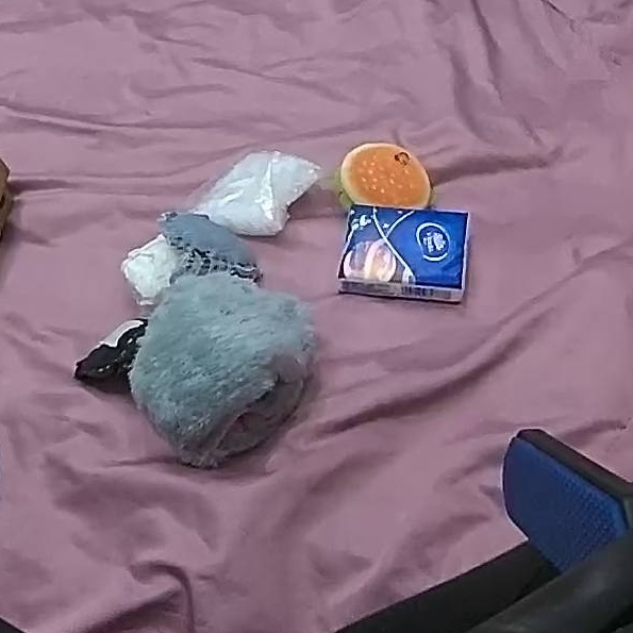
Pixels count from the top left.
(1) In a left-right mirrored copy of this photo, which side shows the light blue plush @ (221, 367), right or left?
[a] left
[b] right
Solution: [b] right
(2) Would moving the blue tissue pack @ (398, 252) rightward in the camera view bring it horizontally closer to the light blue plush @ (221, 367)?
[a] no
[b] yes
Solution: [a] no
